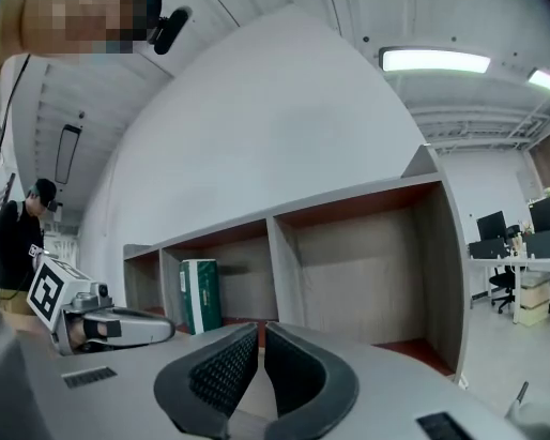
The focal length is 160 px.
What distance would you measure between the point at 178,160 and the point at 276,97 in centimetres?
47.4

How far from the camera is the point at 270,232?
24.1cm

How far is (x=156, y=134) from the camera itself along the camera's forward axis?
82.5cm

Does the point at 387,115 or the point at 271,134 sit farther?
the point at 271,134

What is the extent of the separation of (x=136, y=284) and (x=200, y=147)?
59.5 cm

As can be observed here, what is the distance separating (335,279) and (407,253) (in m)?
0.153

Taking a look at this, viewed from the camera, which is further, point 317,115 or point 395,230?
point 317,115

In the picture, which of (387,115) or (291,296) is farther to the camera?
(387,115)

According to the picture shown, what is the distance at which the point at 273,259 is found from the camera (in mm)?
231

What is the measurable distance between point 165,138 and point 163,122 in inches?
8.29

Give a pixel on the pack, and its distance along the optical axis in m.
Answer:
(201,294), 0.301 m

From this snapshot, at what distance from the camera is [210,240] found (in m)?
0.353

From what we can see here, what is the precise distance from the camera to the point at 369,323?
260mm

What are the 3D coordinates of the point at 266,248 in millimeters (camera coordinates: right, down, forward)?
(-19, 69, 384)

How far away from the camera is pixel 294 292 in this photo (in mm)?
269

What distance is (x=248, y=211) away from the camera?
42.8cm

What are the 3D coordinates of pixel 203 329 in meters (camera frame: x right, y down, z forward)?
(-0.151, 0.229, 0.278)

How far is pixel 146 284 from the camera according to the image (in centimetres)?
51.1

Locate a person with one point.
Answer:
(18,246)
